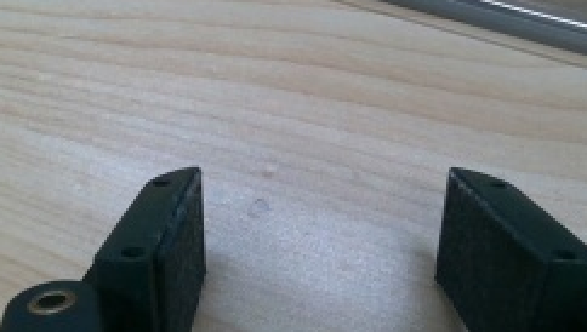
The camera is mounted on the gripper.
Q1. i need the depth for point 374,323
Options: 10.2 cm | 16.7 cm | 6.2 cm
A1. 10.2 cm

Q2. How much distance separates the camera from point 413,83?
Options: 20.3 cm | 13.5 cm
A2. 13.5 cm

Q3. Which of point 432,18 and point 403,139 is the camera farther from?
Options: point 432,18 | point 403,139
A3. point 432,18

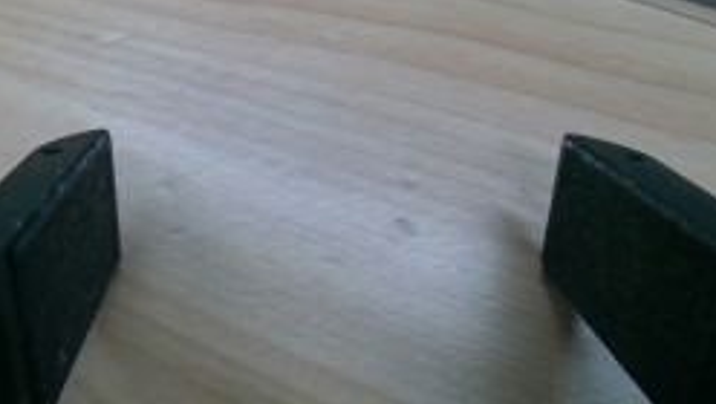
Q4. i need the depth for point 168,347
Options: 9.6 cm | 1.2 cm | 2.4 cm | 4.8 cm
A4. 9.6 cm

Q5. How much distance separates the camera from point 714,90?
Options: 7.8 cm | 12.7 cm
A5. 12.7 cm

Q6. Which of point 584,209 and point 515,266 is the camera farther from?
Options: point 515,266 | point 584,209
A6. point 515,266

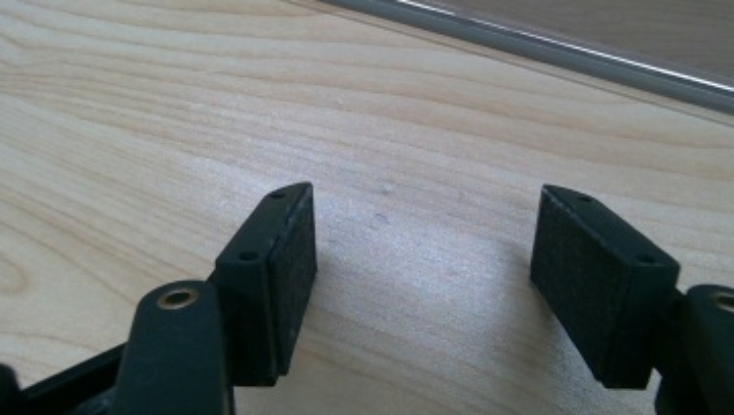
Q7. i need the depth for point 623,62
Options: 5.4 cm | 13.4 cm | 8.5 cm
A7. 13.4 cm

Q8. How much distance separates the camera from point 287,74?
Options: 8.6 cm | 14.0 cm | 5.3 cm | 22.9 cm
A8. 14.0 cm

Q9. Which of point 356,62 and point 427,281 is the camera farther from?
Options: point 427,281 | point 356,62
A9. point 356,62

